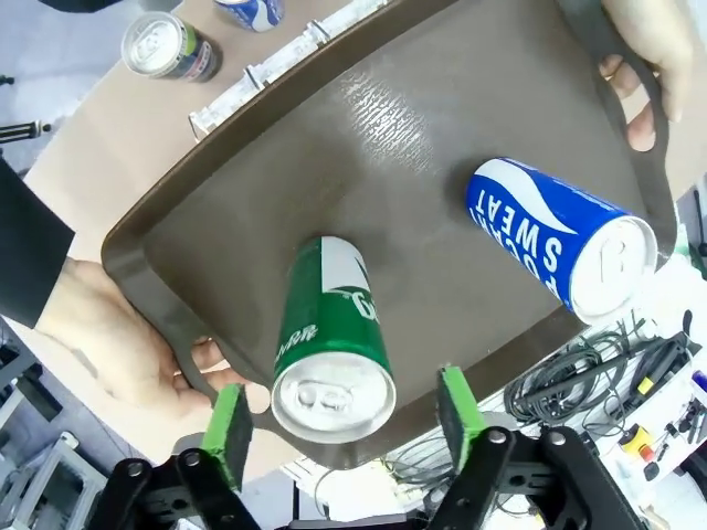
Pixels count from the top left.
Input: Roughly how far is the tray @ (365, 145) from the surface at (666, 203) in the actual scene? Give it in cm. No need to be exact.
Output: about 26 cm
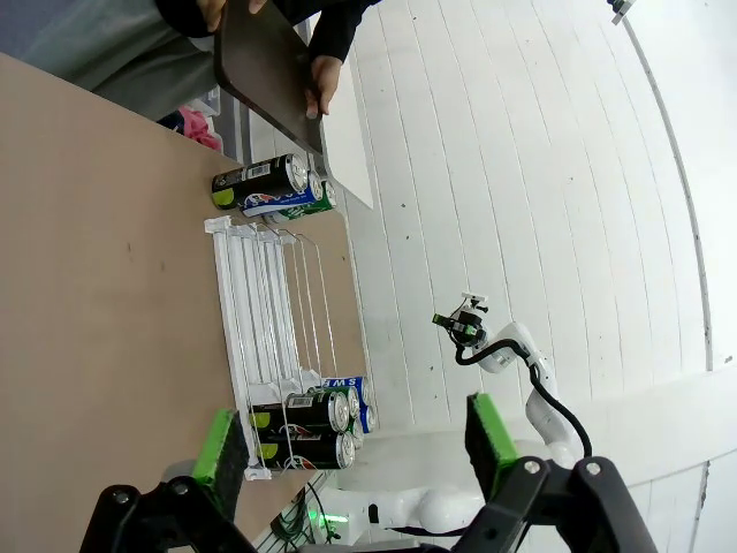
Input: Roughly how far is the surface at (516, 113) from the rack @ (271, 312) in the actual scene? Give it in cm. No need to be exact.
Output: about 192 cm
